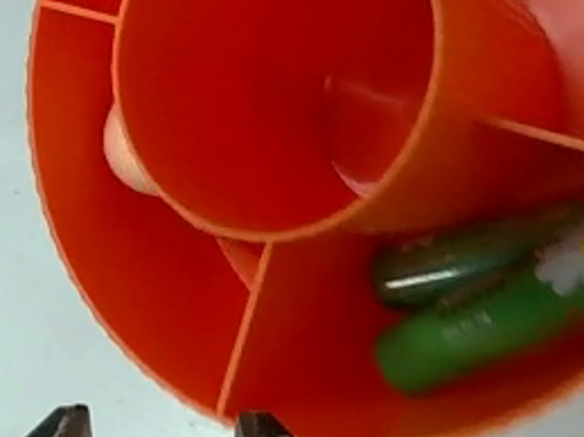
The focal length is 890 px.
What's the z-distance of the surface at (x=28, y=368) from the camera (m)? Just the number. 0.328
What's the distance to the surface at (x=52, y=361) from the camera position (m)? Just the number. 0.323
Estimate how far the surface at (x=456, y=305) lies from the surface at (x=30, y=404) in the physical scene. [m] Just the number. 0.193
what depth is the surface at (x=28, y=255) at
[m] Just the number. 0.327
Say the depth of the surface at (x=456, y=305). [m] Just the number. 0.202
How far does the surface at (x=28, y=368) sit from the surface at (x=161, y=120) (m)? Just the number. 0.188
What depth would a depth sensor at the camera report for the surface at (x=48, y=203) (m)? Just the number. 0.206
Would you say the surface at (x=161, y=120) sits under 0.08 m away from the camera? Return a boolean. false
